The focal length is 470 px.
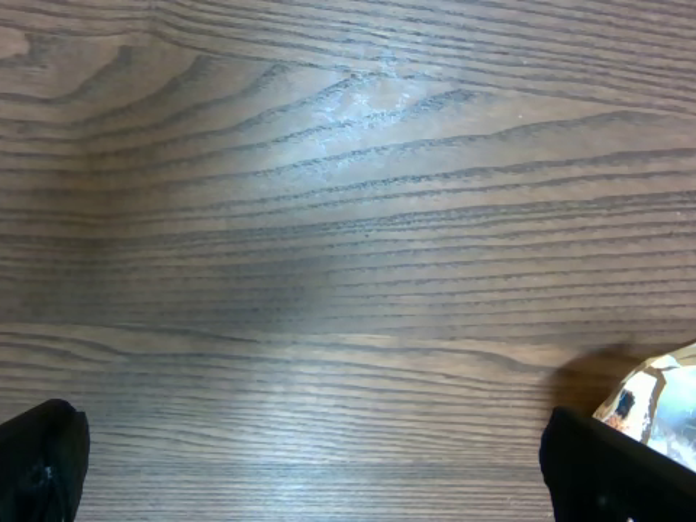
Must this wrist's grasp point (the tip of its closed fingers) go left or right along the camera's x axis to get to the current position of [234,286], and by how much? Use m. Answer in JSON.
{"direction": "left", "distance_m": 0.043}

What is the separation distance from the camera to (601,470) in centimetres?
7.8

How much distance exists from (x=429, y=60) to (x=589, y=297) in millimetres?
146

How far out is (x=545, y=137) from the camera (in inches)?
8.96

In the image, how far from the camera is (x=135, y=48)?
182mm

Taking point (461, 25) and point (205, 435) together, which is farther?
point (205, 435)

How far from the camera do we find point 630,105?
232mm

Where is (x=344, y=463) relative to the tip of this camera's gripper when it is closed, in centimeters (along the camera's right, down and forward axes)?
(0.8, 7.3, 15.4)

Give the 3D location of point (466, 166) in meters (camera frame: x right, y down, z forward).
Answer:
(0.054, -0.044, 0.223)

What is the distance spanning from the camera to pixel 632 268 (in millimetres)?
255

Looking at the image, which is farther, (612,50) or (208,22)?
(612,50)

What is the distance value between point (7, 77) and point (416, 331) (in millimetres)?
211

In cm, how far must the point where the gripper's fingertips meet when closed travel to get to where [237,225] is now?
13.0

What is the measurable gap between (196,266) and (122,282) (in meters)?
0.03

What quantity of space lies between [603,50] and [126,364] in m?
0.26

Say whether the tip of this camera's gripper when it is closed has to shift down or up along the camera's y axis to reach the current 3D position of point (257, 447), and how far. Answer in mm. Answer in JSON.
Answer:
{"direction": "down", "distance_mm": 61}

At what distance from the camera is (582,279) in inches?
9.84

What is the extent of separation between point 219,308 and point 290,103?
9.7cm

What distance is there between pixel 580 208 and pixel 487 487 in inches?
6.32

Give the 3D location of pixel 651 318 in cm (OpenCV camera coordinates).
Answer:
(16.1, 3.1, 26.5)

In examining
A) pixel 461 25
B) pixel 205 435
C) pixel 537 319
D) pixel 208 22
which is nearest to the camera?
pixel 208 22

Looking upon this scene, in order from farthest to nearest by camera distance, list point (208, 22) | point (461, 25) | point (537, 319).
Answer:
point (537, 319) → point (461, 25) → point (208, 22)

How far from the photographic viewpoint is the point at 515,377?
25.7 centimetres

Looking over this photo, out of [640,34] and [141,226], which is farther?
[640,34]

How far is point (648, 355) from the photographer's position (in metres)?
0.27

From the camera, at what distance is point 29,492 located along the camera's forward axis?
79 mm

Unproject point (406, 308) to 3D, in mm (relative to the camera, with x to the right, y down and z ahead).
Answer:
(28, 23, 234)
